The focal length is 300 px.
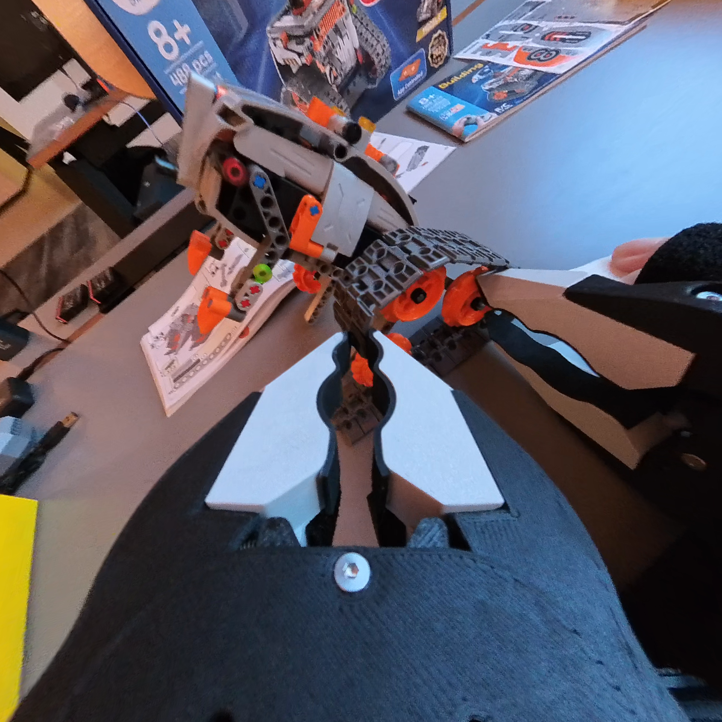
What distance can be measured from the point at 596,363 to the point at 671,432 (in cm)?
3.9

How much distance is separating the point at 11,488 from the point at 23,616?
13.1cm

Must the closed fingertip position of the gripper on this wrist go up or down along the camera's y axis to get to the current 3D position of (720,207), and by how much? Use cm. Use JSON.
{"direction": "up", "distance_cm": 7.7}

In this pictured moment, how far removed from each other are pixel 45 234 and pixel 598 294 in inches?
194.87

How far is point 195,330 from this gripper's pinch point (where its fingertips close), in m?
0.229

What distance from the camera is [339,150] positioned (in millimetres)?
132

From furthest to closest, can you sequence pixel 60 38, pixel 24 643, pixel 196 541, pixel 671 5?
pixel 60 38, pixel 671 5, pixel 24 643, pixel 196 541

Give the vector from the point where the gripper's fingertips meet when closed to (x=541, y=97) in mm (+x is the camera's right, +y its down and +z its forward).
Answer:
(169, -231, 130)

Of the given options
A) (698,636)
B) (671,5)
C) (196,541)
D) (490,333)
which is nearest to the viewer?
(196,541)

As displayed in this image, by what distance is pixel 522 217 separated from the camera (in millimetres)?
228

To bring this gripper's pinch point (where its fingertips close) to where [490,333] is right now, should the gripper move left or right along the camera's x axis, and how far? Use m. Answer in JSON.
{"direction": "right", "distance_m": 0.075}

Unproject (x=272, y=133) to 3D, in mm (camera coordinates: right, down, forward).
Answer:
(-33, -86, 114)

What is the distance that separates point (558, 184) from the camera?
23.0cm

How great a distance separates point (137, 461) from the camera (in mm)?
257

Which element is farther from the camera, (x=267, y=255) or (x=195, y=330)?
(x=195, y=330)

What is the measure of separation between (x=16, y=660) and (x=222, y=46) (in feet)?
1.604

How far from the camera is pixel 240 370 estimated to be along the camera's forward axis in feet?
0.862

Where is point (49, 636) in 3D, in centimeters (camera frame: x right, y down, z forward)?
(-21.6, 19.1, 21.0)

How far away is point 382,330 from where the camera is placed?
0.552 feet

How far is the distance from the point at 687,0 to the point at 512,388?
405 millimetres

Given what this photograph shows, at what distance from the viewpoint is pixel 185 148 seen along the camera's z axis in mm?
118

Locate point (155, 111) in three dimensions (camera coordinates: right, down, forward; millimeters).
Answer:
(-790, -959, 1164)

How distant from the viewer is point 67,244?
2.868m

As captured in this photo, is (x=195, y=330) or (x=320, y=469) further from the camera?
(x=195, y=330)

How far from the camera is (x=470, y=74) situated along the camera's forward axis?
1.119 ft

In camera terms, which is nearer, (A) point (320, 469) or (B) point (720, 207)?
(A) point (320, 469)

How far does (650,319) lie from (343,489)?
16.2 cm
